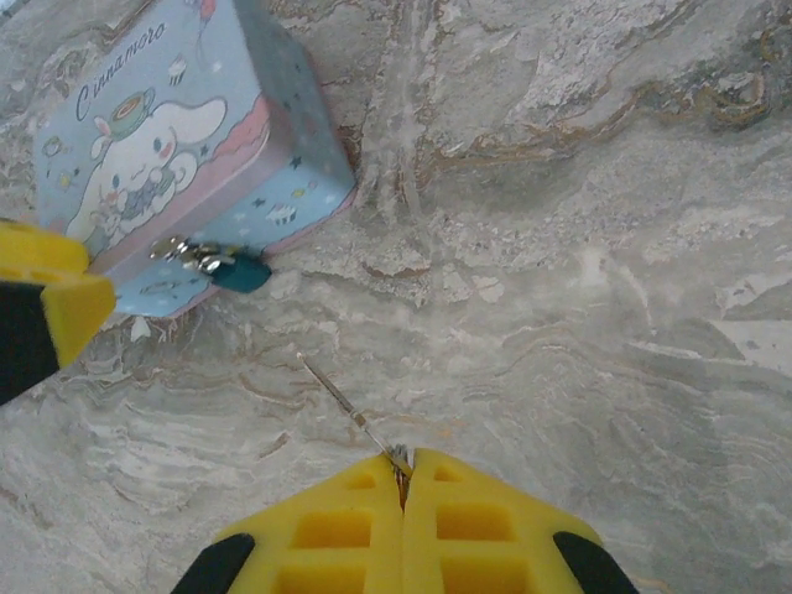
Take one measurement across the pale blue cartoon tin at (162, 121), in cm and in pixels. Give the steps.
True size ≈ 13.7 cm
Edges: (114, 50), (252, 253)
Apparent size = √((252 - 114)² + (253 - 50)²) = 245 px
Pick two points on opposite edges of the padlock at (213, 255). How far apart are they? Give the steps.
True size ≈ 1.9 cm
Edges: (204, 276), (219, 243)
Apparent size = √((219 - 204)² + (276 - 243)²) = 36 px
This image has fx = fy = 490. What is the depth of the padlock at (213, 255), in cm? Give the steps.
Depth = focal length · true size / apparent size = 490 · 1.9 / 36 = 25.9 cm
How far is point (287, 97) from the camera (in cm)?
23.6
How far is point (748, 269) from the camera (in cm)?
18.0
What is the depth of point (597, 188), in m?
0.211
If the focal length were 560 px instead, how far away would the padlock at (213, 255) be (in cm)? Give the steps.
Depth = focal length · true size / apparent size = 560 · 1.9 / 36 = 29.6 cm
